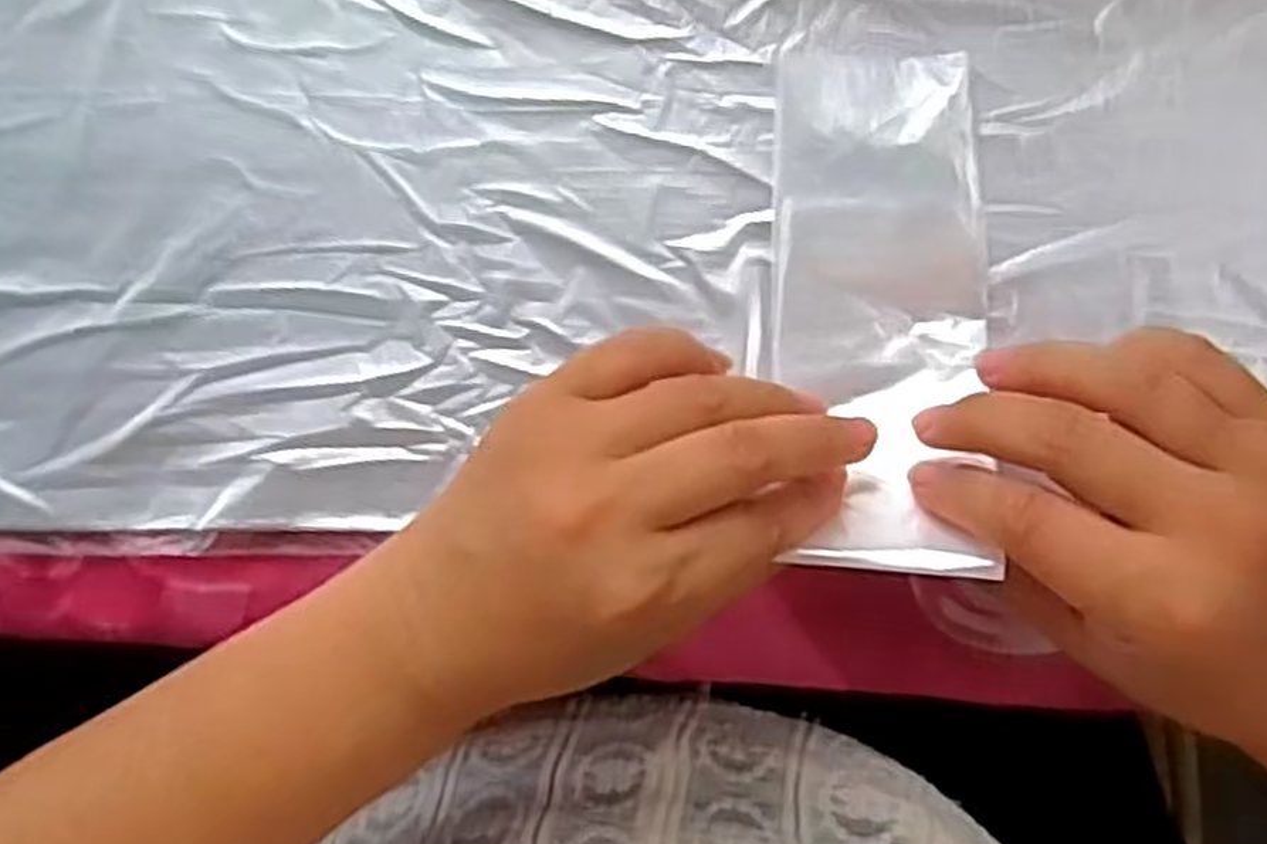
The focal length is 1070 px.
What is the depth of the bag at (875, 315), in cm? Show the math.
Opposite edges: (862, 53), (882, 571)
Physical size ≈ 14.6 cm
Size in pixels = √((882 − 862)² + (571 − 53)²) = 518 px
Depth = focal length × physical size ÷ size in pixels = 1070 × 14.6 ÷ 518 = 30.2 cm
